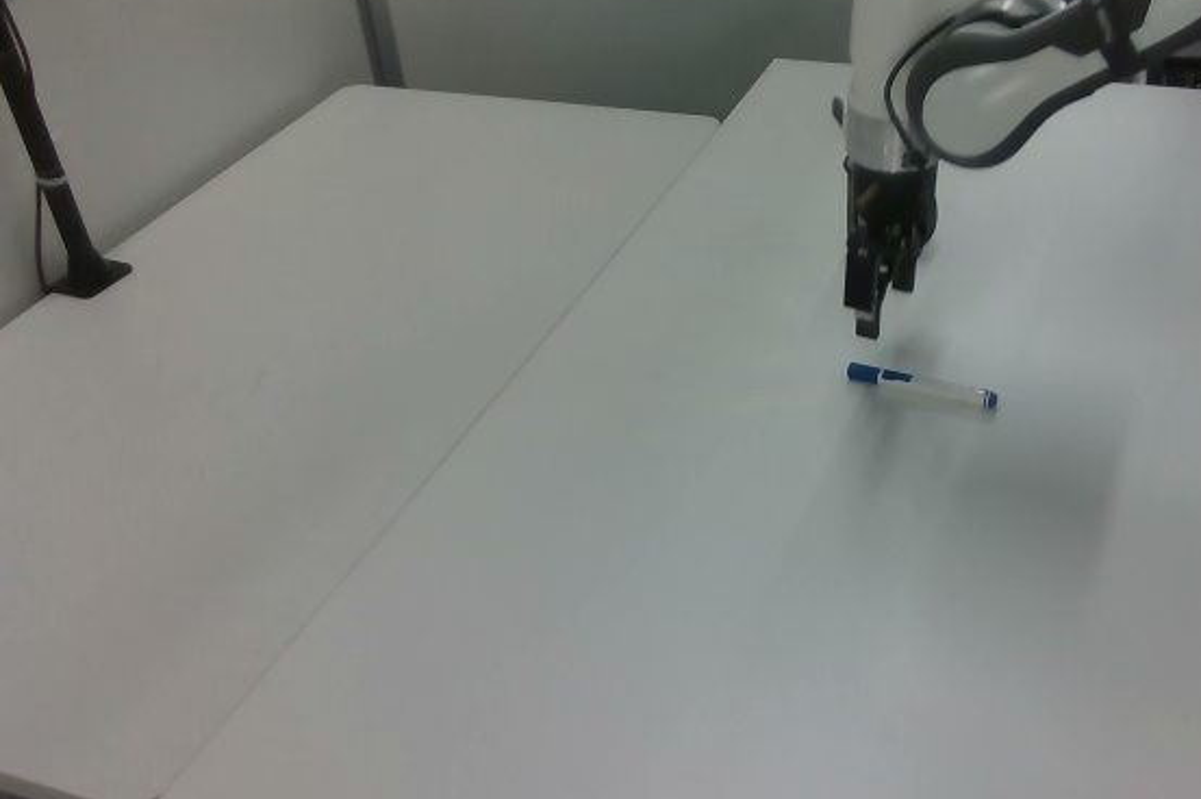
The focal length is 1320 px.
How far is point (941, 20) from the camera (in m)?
1.044
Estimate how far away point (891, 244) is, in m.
1.180
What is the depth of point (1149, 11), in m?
0.896
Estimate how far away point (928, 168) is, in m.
1.146
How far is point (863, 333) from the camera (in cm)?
121.9
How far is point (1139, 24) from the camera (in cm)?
90.2
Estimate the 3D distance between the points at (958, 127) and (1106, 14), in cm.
12.7
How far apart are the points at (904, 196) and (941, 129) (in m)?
0.162
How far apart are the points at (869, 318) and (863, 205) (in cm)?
10.5
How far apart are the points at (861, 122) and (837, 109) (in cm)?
8.4
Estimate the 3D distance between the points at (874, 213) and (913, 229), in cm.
6.0
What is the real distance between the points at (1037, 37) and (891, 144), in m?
0.194
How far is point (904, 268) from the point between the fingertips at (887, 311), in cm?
4.9
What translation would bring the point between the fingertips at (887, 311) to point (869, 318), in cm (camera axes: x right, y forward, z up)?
-2.4, -5.6, -1.0
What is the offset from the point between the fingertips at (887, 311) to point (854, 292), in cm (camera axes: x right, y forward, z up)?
-4.0, -7.4, 1.1
